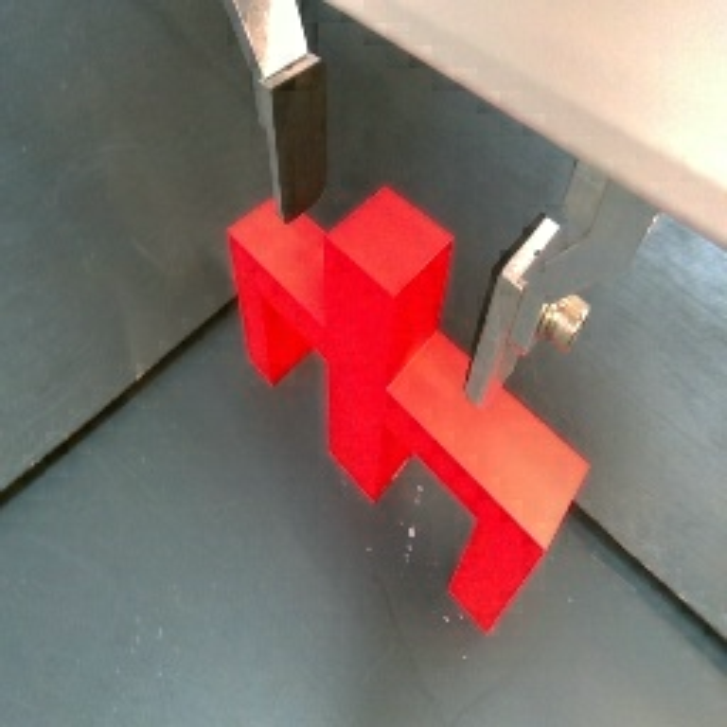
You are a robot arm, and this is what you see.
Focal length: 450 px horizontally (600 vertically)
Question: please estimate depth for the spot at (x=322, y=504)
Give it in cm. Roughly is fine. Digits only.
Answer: 21

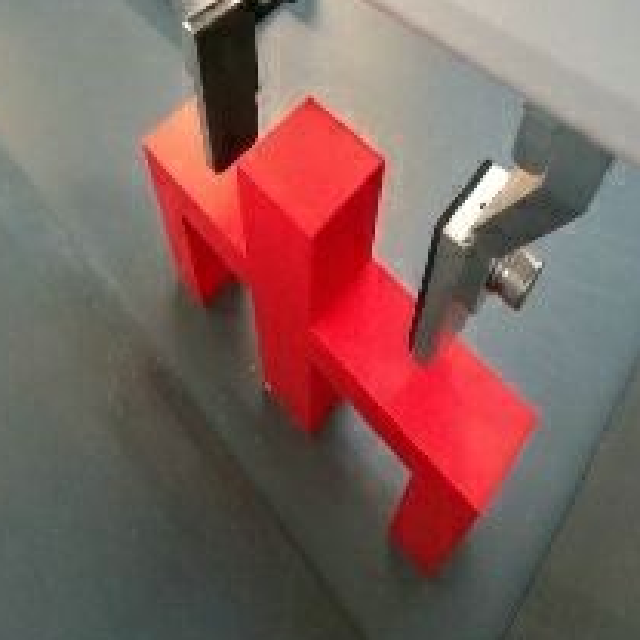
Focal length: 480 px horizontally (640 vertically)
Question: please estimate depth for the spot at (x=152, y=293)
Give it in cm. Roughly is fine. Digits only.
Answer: 24

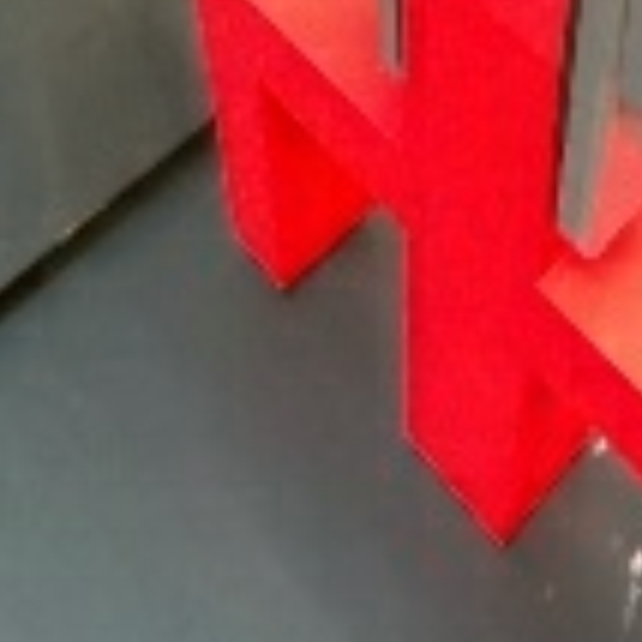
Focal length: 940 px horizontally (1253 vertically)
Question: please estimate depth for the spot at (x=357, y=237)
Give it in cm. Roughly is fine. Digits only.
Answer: 25

